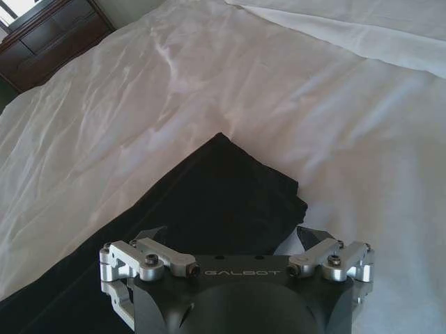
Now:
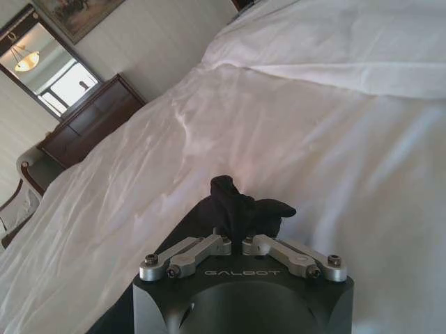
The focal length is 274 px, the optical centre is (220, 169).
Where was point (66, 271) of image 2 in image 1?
[48, 195]
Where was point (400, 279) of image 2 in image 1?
[363, 210]
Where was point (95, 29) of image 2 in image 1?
out of view
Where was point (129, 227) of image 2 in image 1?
[115, 157]
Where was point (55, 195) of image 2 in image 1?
[15, 119]
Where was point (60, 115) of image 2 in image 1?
[7, 25]
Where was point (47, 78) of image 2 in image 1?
out of view
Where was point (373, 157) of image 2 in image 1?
[356, 115]
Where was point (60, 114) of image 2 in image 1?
[8, 25]
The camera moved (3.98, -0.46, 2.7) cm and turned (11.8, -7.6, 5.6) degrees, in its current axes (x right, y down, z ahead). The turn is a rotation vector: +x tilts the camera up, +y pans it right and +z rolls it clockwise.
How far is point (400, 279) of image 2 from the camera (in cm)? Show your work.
Same point in image 1: (363, 210)
Lens distortion: small
With the camera's turn undone = (363, 210) rotated by (-11.8, 7.6, -5.6) degrees = (429, 258)
Disparity in x = 429 − 400 = 29 px
Pixels from centre = 429 − 220 = 209 px
Depth = (focal length × move right − pixels from centre × move ahead) ÷ disparity = (274 × 3.98 − 209 × 2.7) ÷ 29 = (1090.52 − 564.3) ÷ 29 = 526.22 ÷ 29 = 18.1 cm
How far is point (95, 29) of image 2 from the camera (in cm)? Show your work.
Same point in image 1: out of view, so can't triangulate
Depth by eye ≈ 299.1 cm
